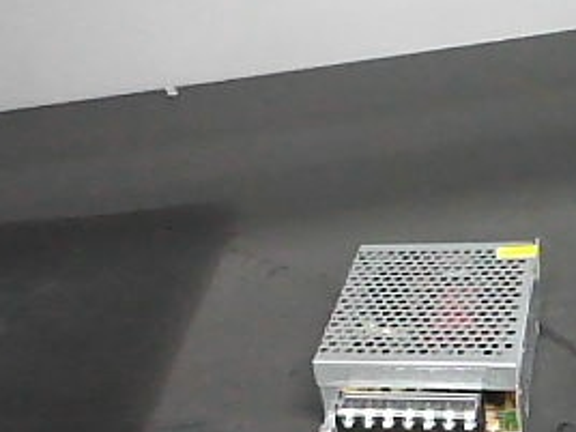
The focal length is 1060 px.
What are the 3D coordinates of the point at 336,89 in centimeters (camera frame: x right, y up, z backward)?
(4.1, 10.7, -89.9)

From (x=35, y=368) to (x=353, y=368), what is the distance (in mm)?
207

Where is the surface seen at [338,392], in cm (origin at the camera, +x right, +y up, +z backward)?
(2.3, -8.2, -49.1)

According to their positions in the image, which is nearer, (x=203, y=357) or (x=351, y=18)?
(x=203, y=357)

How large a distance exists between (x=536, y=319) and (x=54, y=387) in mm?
258

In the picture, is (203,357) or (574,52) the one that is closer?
(203,357)

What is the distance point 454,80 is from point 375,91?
66mm

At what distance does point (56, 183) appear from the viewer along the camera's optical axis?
2.693 ft

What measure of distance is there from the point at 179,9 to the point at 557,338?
0.515m

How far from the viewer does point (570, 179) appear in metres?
0.686

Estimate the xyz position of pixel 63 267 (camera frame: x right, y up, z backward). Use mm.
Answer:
(-143, -33, -703)

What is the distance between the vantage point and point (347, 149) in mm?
789

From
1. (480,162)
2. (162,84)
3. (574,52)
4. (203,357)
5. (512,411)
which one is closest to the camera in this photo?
(512,411)

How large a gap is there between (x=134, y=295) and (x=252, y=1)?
1.186 feet

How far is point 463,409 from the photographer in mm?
469

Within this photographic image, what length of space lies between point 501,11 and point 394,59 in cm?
10.3

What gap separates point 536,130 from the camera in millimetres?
764

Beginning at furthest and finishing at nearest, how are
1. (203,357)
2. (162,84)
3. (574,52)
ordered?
(162,84) → (574,52) → (203,357)

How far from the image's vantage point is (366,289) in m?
0.537

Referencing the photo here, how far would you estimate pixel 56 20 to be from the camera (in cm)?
93.8

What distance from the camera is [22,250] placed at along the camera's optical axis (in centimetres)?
73.6

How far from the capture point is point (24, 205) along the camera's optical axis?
31.47 inches
